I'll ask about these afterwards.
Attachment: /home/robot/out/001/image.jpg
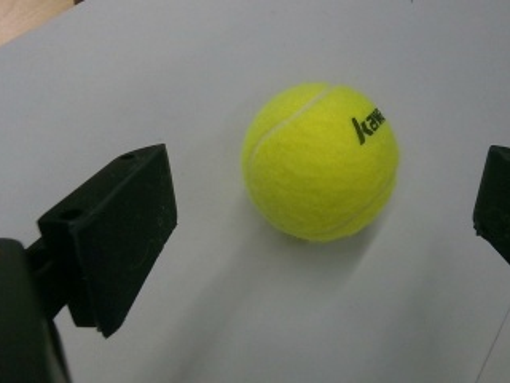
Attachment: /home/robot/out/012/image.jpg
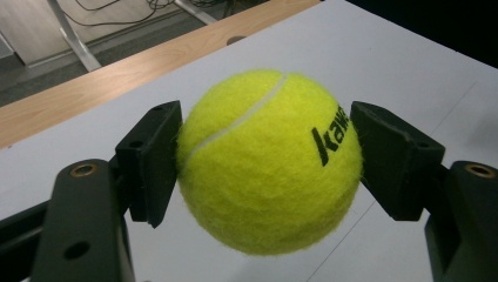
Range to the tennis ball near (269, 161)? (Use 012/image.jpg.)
0.077 metres
